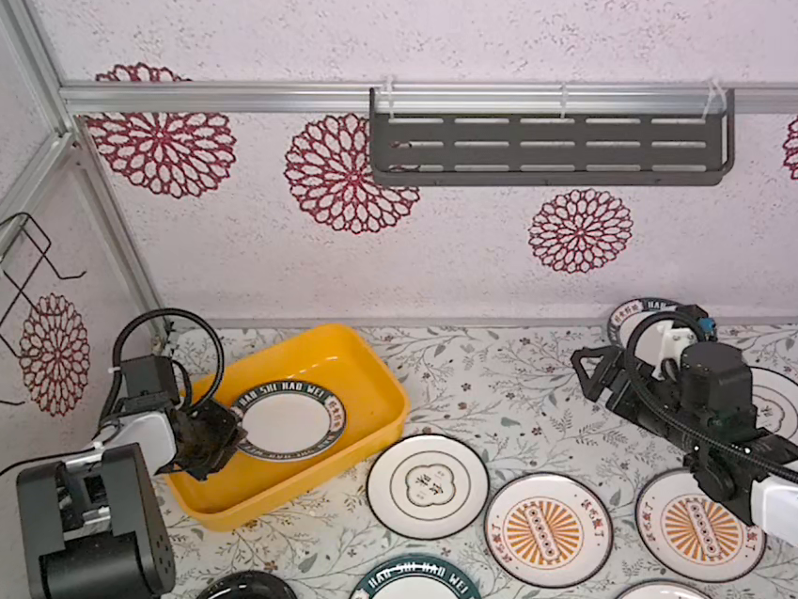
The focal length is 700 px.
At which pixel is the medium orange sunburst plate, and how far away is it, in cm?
(550, 530), 97.7 cm
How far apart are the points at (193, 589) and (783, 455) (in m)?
0.74
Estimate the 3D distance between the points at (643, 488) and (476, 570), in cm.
27.3
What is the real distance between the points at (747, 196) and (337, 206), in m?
0.65
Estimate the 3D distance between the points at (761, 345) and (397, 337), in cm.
63.8
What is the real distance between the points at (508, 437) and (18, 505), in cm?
68.9
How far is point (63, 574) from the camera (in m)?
0.53
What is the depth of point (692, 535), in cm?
97.2
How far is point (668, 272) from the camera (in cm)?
122.7
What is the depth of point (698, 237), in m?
1.17
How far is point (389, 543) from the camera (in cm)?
97.2
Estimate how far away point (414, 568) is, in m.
0.93
